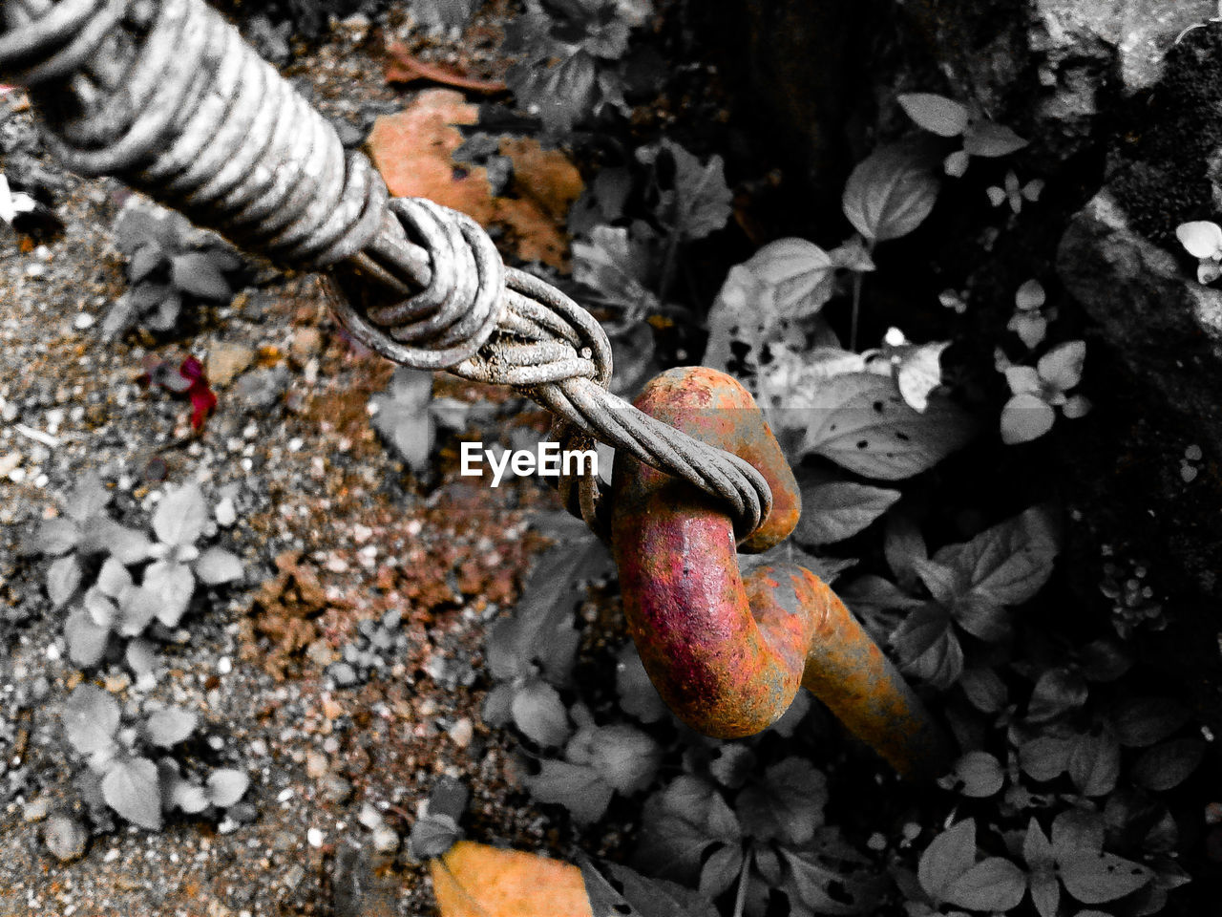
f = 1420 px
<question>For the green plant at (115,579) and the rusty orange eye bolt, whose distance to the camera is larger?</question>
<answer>It's the green plant.</answer>
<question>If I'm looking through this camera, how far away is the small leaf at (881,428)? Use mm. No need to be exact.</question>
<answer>I'd say 552 millimetres.</answer>
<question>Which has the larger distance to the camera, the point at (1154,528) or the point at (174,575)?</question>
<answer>It would be the point at (174,575).</answer>
